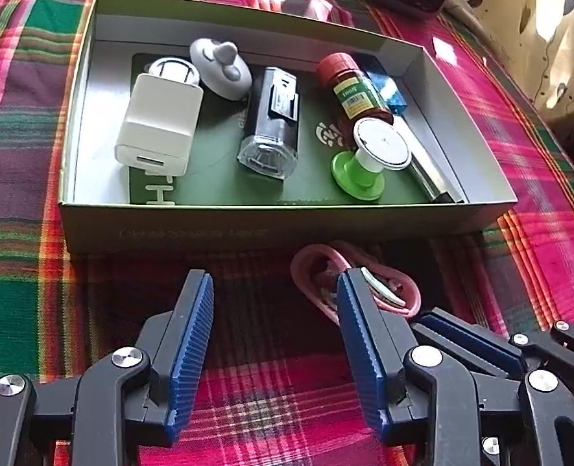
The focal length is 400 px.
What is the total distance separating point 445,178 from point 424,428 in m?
0.20

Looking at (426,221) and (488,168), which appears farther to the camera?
(488,168)

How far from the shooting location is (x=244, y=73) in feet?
0.70

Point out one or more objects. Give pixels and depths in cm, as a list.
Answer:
- white charger cube [160, 120]: 16.4 cm
- red-capped brown bottle [351, 91]: 21.9 cm
- black torch [270, 126]: 18.9 cm
- shallow green cardboard box [274, 230]: 16.2 cm

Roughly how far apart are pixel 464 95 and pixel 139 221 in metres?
0.33

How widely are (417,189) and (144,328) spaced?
0.636 feet

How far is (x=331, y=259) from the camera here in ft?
0.57

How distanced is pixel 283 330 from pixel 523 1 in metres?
0.68

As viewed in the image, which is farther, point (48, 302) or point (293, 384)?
point (293, 384)

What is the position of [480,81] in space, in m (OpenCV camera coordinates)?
(0.218, -0.162, 0.385)

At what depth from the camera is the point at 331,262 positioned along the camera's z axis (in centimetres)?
17.4

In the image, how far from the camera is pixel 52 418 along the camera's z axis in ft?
0.22

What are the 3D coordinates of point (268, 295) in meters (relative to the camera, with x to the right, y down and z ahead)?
(-0.008, 0.027, 0.171)

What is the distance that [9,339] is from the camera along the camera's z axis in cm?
12.0

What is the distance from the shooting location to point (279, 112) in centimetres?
19.3

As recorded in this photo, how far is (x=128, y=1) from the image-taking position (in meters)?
0.19

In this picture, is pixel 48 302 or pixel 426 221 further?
pixel 426 221

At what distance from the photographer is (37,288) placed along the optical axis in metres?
0.13
